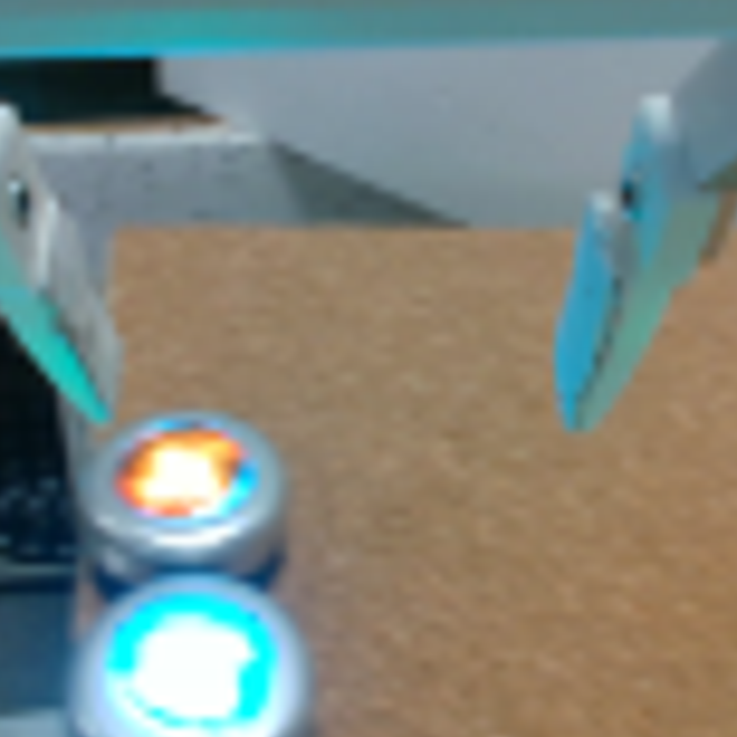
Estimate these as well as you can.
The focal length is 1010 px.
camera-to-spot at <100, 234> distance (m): 1.05
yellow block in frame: No
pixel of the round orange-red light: <186, 473>
